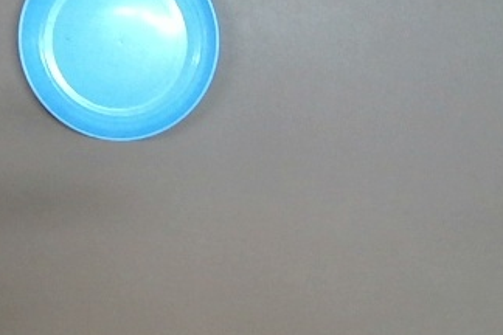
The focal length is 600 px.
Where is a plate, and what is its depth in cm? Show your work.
Pixel: (117, 22)
Opposite edges: (19, 39), (218, 39)
Size in the image = 218 - 19 = 199 px
Actual size ≈ 19.7 cm
Depth = focal length · actual size / size in the image = 600 · 19.7 / 199 = 59.4 cm
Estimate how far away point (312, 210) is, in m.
0.675
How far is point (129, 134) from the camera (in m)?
0.620
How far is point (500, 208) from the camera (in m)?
0.698
